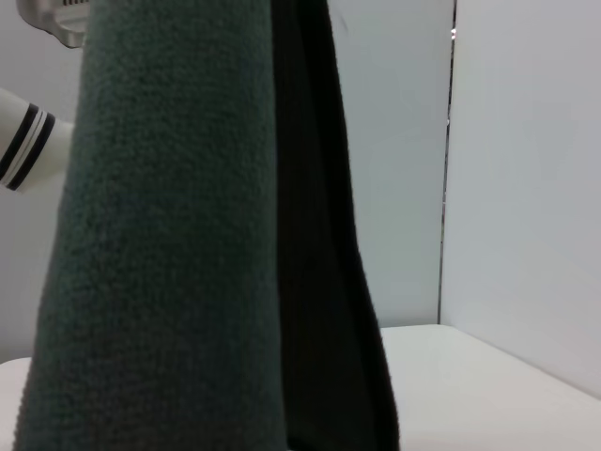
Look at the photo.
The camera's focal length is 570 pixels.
Query: How far is the point at (579, 272) from me, looking through this camera (m)? A rough figure will do.
Result: 0.59
Query: Is the point at (450, 358) or is the point at (587, 147) the farther one from the camera?
Result: point at (450, 358)
Query: Is the distance from the camera to the point at (38, 179) greater than the distance to the point at (452, 354)?
Result: no
Query: How far from the camera would you say the point at (533, 150) is (m)? A rough figure will do.
Result: 0.63
Query: Work out how far the point at (489, 266) is from the camera's viewpoint. Report lengths in m. A rough figure will do.
Result: 0.72
Query: how far the point at (38, 179) from the point at (450, 358)
Report lengths in m. A rough figure will do.
Result: 0.51
